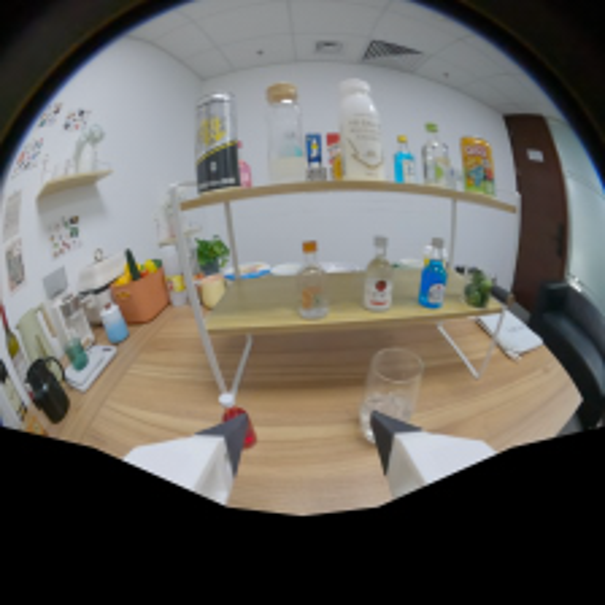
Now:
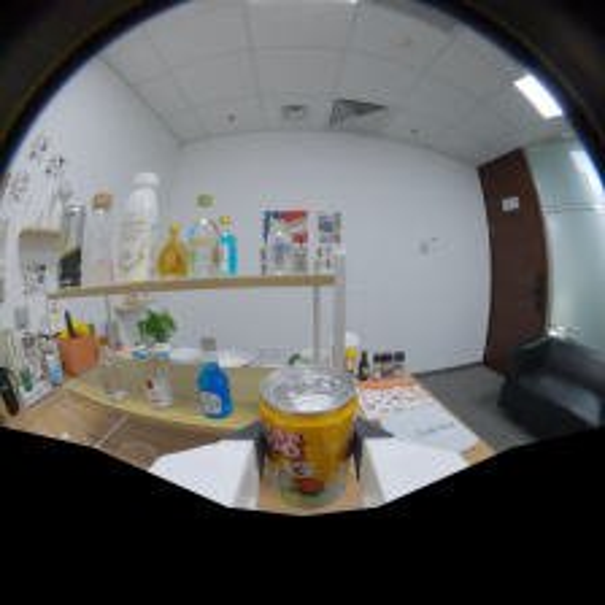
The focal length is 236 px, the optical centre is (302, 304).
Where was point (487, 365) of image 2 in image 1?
[516, 296]
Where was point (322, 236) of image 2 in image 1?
hidden
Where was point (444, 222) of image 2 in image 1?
hidden
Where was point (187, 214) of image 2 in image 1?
hidden
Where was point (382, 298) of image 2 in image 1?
[423, 219]
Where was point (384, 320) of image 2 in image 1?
[425, 240]
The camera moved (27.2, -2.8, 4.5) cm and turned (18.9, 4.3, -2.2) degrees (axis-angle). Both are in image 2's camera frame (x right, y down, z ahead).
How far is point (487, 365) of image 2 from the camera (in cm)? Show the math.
In image 1: (516, 296)
Lens distortion: too large to triangulate
Depth by eye ≈ 218.1 cm
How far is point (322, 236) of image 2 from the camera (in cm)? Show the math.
In image 1: hidden, so can't triangulate
Depth by eye ≈ 202.6 cm
